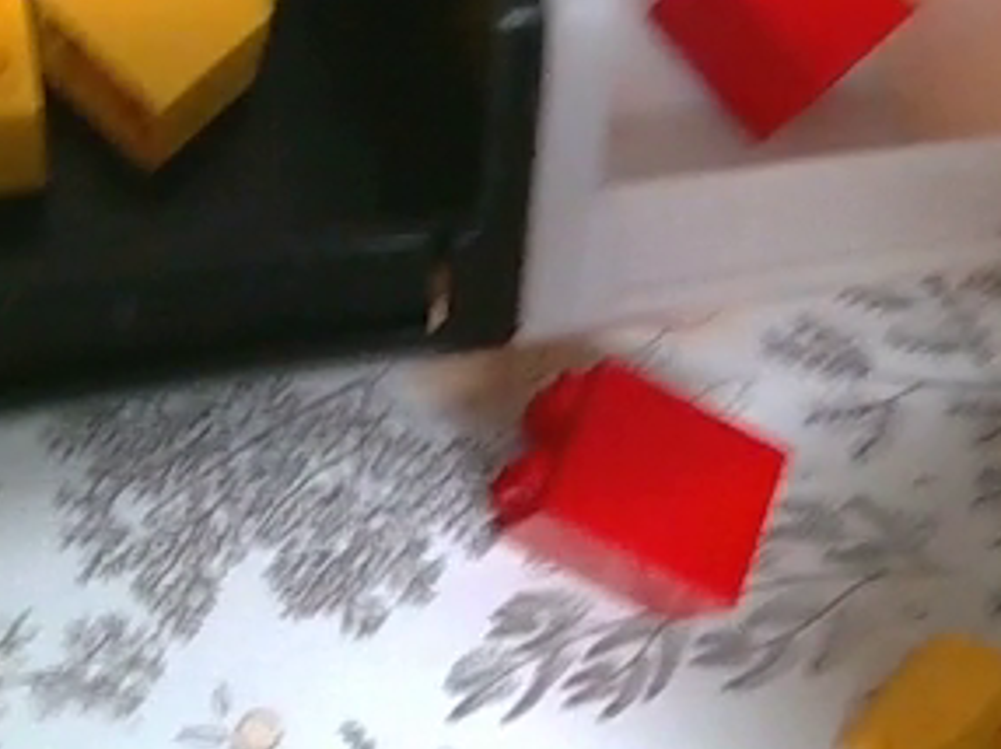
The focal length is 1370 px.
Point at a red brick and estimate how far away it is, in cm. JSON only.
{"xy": [635, 484], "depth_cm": 23.8}
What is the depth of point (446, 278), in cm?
23.2
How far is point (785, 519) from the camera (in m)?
0.28
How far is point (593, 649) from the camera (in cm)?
25.9
